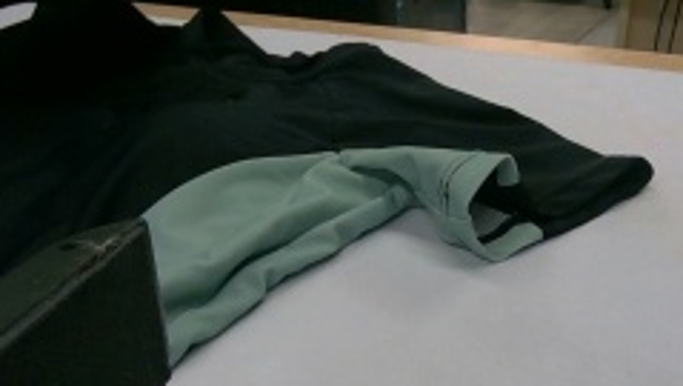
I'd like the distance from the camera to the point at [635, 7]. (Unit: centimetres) The point at [635, 7] sits 142.2 centimetres from the camera.
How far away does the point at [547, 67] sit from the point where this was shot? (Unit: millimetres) The camera sees the point at [547, 67] at a depth of 410 millimetres.
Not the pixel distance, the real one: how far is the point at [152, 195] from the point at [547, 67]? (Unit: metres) Between the point at [152, 195] and the point at [547, 67], the distance is 0.275 metres.
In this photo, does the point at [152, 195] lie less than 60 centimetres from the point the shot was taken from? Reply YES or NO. YES.
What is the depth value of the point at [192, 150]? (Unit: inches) In camera coordinates, the point at [192, 150] has a depth of 10.7 inches.
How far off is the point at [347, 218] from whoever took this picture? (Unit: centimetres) Measured from the camera, the point at [347, 218] is 24.7 centimetres away.
